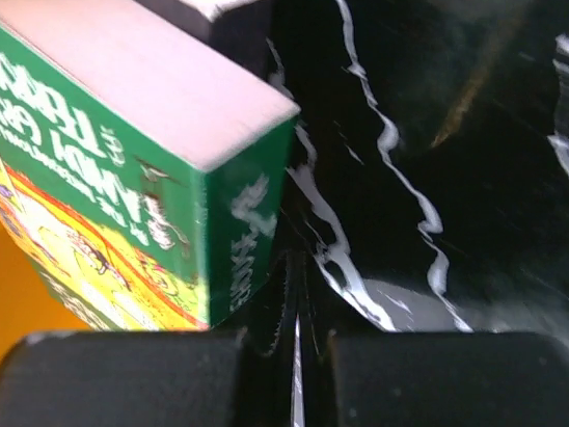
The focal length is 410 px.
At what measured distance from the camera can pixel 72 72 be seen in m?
0.070

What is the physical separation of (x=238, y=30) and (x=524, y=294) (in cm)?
8.5

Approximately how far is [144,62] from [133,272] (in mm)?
65

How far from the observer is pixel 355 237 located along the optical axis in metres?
0.124

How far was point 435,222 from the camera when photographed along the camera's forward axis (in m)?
0.098

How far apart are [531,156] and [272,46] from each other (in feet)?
0.226

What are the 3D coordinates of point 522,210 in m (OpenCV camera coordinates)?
(0.049, -0.001, 0.080)

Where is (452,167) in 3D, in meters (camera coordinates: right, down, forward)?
(0.037, -0.010, 0.087)

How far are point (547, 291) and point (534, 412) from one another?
68mm

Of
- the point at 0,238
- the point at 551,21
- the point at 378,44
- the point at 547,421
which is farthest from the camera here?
the point at 0,238

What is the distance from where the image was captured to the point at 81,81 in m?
0.070

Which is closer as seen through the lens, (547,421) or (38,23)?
(547,421)

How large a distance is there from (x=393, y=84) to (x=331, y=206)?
0.046m

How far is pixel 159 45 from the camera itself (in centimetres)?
7.6

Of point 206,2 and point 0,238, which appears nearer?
point 206,2

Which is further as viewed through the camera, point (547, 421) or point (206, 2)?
point (206, 2)

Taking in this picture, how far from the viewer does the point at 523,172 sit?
0.250 feet

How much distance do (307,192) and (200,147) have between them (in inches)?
2.59

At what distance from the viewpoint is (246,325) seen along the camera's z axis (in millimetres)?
81

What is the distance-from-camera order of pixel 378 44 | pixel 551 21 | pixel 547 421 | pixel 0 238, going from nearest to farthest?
pixel 547 421 < pixel 551 21 < pixel 378 44 < pixel 0 238

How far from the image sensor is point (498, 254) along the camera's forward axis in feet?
0.294

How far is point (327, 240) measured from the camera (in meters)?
0.135

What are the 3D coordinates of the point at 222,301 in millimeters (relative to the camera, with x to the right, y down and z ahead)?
(-16, 22, 105)
